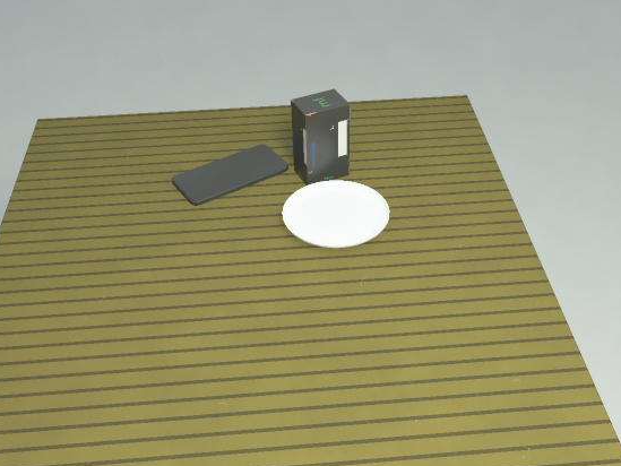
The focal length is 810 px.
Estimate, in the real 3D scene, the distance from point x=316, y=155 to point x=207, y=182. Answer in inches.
~6 in
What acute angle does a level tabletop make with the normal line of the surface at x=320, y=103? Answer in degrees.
~90 degrees
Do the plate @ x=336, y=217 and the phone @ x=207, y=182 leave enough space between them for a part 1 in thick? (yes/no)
Yes
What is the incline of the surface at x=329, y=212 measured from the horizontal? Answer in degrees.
~0 degrees
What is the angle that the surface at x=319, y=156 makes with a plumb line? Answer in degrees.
~0 degrees
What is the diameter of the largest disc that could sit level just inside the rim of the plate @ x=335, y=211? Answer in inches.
~5 in
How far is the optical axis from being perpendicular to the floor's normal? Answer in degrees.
~39 degrees
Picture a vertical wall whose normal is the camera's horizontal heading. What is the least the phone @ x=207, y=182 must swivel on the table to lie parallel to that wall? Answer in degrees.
~33 degrees
